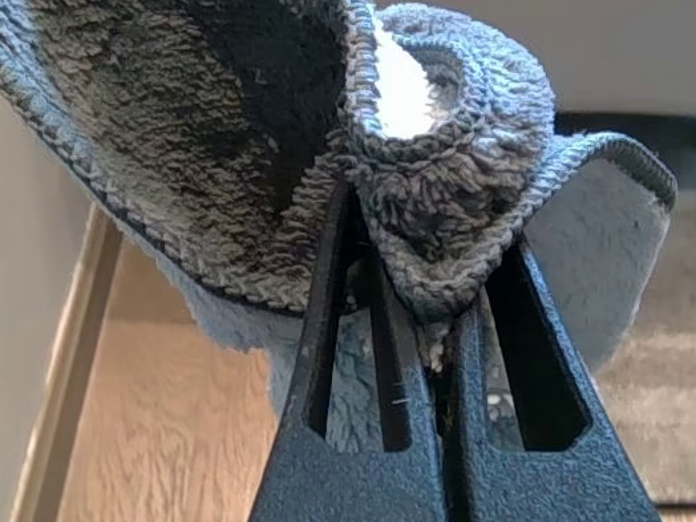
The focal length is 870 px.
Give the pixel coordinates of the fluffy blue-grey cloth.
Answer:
(233, 87)

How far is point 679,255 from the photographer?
1001mm

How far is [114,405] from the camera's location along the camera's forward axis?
870 millimetres

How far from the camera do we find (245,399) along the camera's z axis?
88.1 centimetres

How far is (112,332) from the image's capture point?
0.921 m

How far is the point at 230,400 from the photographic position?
2.881 ft

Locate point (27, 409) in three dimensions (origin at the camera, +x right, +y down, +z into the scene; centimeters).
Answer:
(-27.7, 12.9, 75.1)

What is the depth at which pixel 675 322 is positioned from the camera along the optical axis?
0.944m

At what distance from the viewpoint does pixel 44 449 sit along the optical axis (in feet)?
2.542

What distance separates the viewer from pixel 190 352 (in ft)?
2.988

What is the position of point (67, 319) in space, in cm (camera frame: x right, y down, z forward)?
(-27.5, 5.7, 84.8)

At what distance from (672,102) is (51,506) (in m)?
0.745
